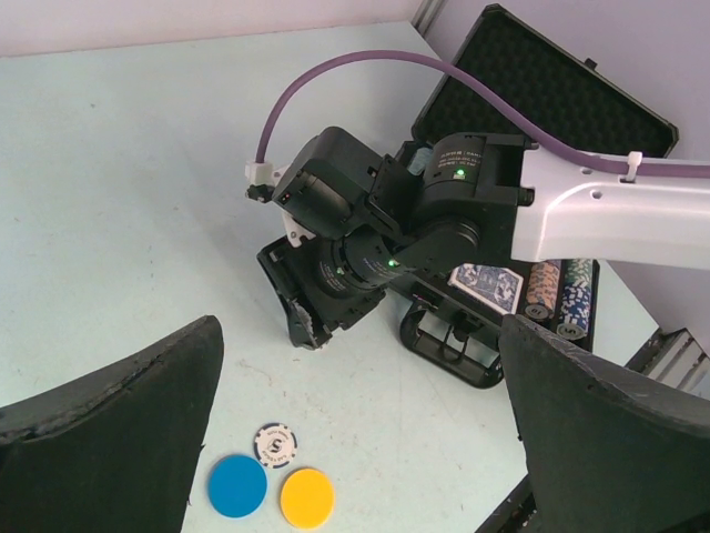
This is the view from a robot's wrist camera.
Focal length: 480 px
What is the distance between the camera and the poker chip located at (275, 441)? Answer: 445 mm
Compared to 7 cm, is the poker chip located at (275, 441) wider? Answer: no
